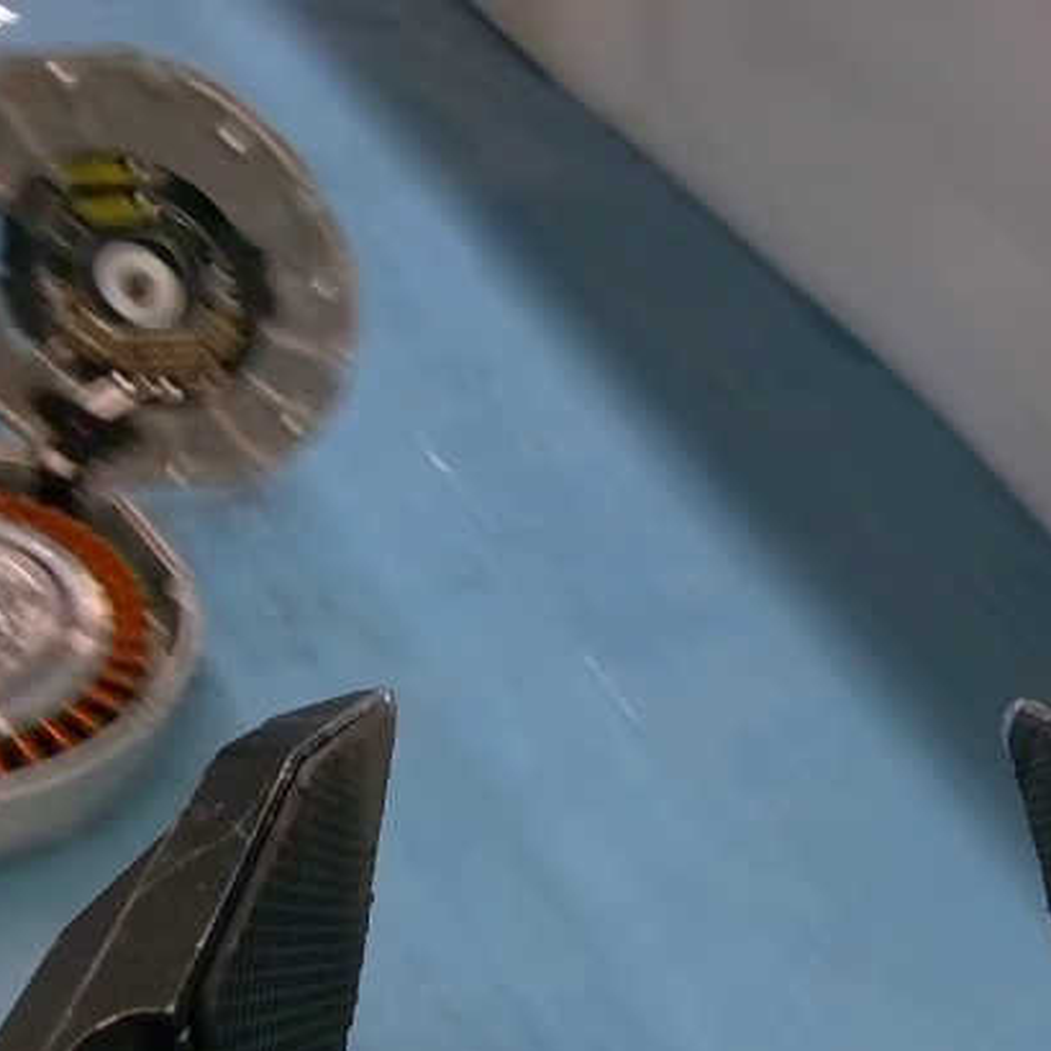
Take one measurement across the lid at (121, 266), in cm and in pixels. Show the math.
Physical span ≈ 8.8 cm
Endpoints: (121, 52), (121, 478)
Span in pixels = 478 − 52 = 426 px
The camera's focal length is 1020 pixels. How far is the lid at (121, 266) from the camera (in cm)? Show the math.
Distance = focal length × physical span ÷ span in pixels = 1020 × 8.8 ÷ 426 = 21.1 cm
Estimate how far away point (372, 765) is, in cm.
9.9
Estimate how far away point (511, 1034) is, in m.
0.226
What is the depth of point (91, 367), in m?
0.222
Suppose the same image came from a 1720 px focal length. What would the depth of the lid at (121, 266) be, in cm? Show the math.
Distance = focal length × physical span ÷ span in pixels = 1720 × 8.8 ÷ 426 = 35.5 cm
